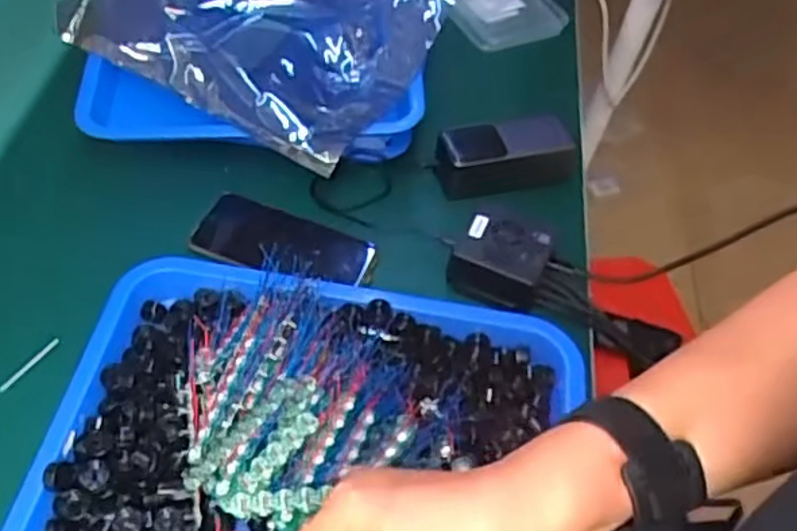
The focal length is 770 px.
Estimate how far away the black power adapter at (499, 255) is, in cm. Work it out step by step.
Edges: (453, 244), (542, 276)
True size ≈ 8.3 cm
Size in the image = √((542 − 453)² + (276 − 244)²) = 95 px
Distance from the camera = focal length × true size / size in the image = 770 × 8.3 / 95 = 67.3 cm
